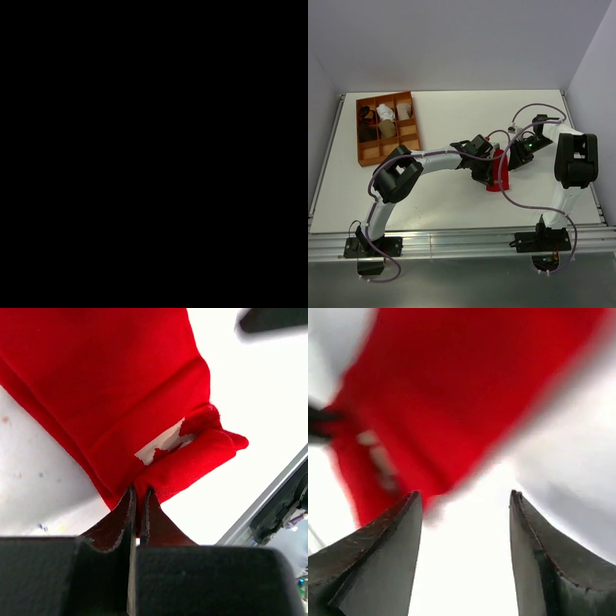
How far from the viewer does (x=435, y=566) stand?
0.245 meters

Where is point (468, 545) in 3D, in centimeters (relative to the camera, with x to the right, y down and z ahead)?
(0.4, 4.7, 21.3)

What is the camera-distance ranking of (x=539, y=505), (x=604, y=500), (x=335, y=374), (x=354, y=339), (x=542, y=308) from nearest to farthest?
(x=542, y=308), (x=604, y=500), (x=539, y=505), (x=354, y=339), (x=335, y=374)

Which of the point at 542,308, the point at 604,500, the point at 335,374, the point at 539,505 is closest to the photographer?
the point at 542,308

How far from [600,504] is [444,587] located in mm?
138

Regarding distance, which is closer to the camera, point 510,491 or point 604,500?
point 604,500

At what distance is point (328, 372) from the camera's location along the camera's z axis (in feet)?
0.751

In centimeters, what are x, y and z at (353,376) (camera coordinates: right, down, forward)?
(-5.9, -4.6, 20.7)

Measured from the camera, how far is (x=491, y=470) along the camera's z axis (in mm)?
177

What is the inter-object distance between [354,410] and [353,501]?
51 mm

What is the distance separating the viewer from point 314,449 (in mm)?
284

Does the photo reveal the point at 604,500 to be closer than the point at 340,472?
Yes

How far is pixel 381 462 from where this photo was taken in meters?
0.216

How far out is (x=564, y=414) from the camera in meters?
0.140

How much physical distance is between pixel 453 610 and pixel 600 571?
199 millimetres

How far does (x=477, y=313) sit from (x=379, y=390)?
76 millimetres

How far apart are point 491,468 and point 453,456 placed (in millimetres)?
19

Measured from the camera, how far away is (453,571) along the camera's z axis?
0.234 m

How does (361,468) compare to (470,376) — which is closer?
(470,376)

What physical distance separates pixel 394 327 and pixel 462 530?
11.0 centimetres

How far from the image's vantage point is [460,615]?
251mm

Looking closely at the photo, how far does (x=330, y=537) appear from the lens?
0.335 metres

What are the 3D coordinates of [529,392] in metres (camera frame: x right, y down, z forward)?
(0.026, -0.026, 0.143)
